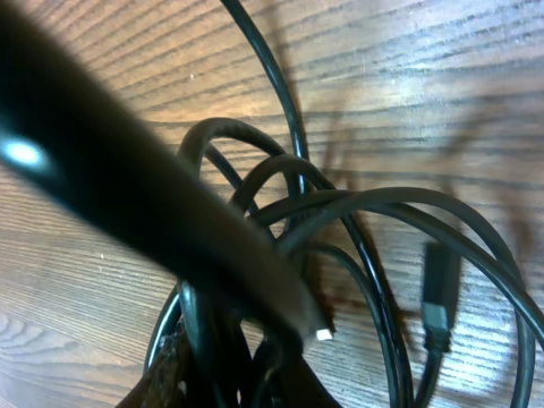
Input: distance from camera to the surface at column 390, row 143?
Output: Roughly 0.136 m
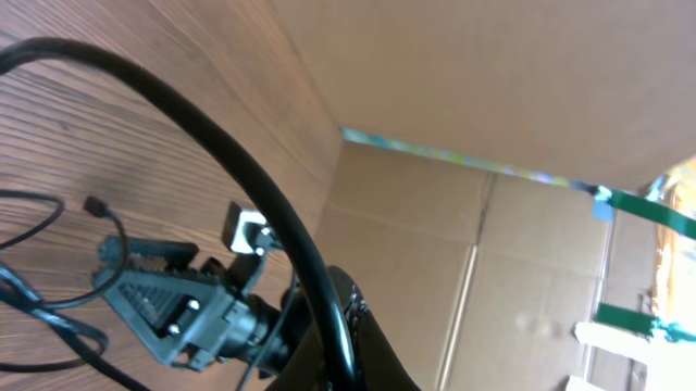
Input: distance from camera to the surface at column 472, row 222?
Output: Roughly 0.944 m
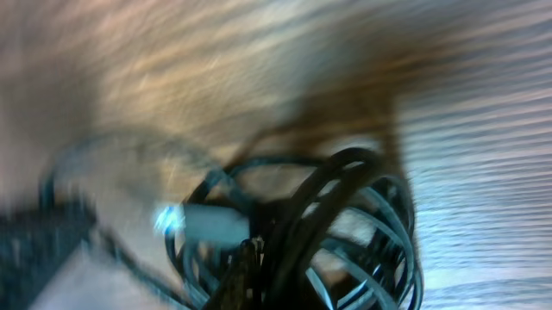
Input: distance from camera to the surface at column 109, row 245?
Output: Roughly 0.206 m
